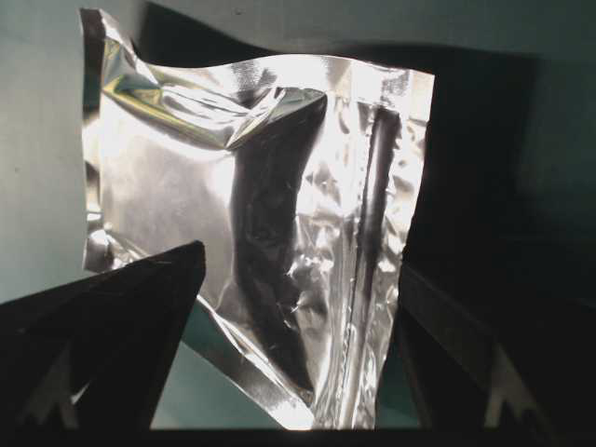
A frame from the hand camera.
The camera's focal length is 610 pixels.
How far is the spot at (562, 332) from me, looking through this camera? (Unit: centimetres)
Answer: 9 centimetres
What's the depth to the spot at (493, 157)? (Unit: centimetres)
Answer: 14 centimetres
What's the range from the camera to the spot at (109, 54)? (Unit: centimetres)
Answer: 23 centimetres
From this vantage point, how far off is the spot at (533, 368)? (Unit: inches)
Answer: 3 inches
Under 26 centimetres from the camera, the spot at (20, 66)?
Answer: no
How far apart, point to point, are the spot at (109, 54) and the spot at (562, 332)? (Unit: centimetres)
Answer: 20 centimetres
